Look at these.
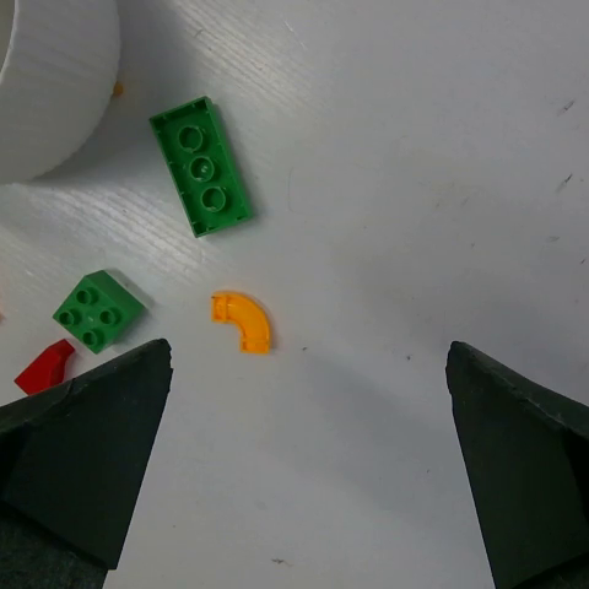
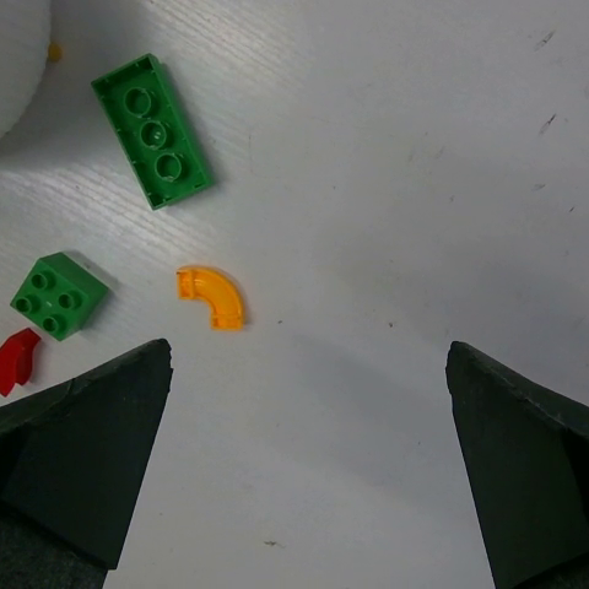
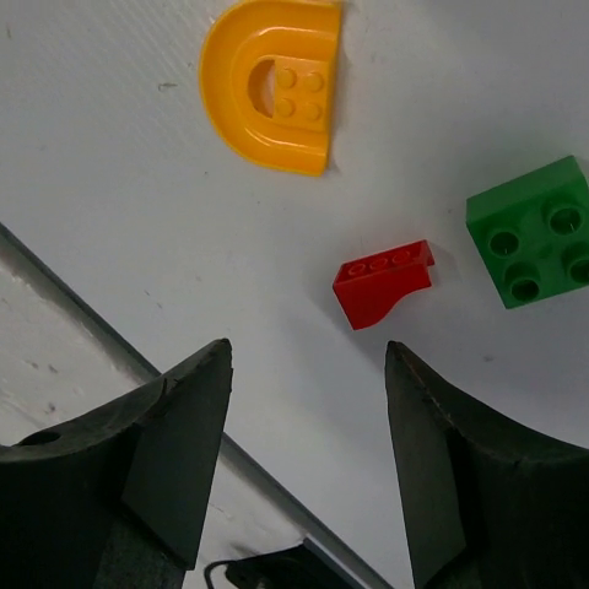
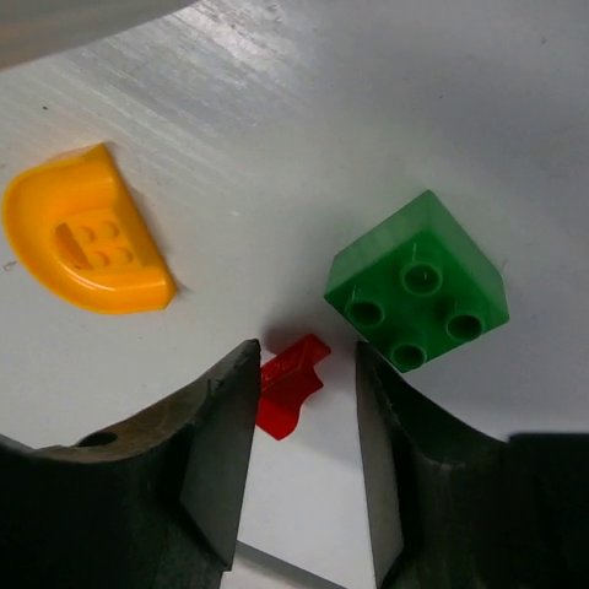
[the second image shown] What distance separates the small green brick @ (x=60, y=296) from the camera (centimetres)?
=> About 23.9 centimetres.
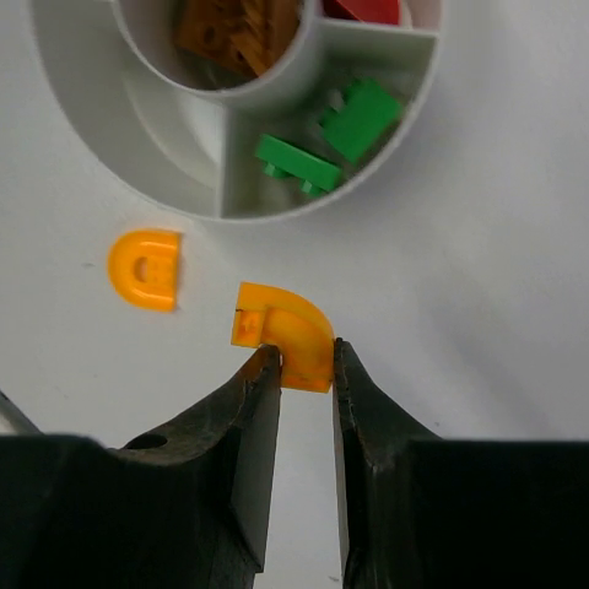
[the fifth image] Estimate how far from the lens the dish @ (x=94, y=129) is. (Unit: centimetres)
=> About 19.2 centimetres.
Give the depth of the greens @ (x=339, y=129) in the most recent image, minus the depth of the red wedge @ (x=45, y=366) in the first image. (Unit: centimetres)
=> -5.9 centimetres.
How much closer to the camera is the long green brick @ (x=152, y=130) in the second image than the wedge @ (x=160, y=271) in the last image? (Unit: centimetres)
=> 5.6 centimetres.
